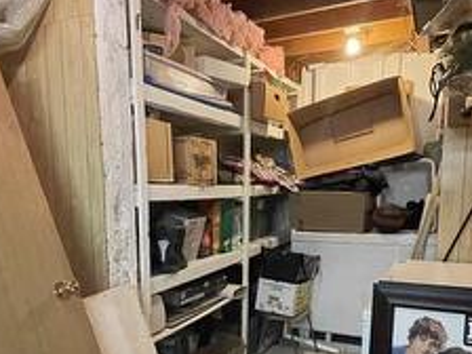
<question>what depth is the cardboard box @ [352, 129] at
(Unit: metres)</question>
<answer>2.87 meters</answer>
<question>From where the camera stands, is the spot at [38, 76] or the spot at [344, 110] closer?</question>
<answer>the spot at [38, 76]</answer>
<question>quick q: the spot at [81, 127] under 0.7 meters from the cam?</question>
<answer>no</answer>
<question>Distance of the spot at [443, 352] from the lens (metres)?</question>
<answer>1.35 meters</answer>
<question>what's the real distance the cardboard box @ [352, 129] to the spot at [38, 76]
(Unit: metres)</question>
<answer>1.75 meters</answer>
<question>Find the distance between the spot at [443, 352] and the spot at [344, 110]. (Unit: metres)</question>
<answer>1.81 meters</answer>
